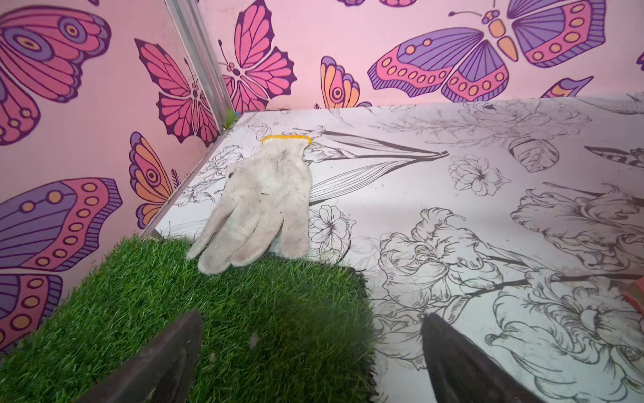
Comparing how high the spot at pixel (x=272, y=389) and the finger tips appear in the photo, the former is lower.
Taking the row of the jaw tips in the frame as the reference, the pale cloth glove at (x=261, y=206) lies above it.
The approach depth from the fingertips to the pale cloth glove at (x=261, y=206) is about 166 mm.
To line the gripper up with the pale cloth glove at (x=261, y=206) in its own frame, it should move 58 mm to the left and 38 mm down.
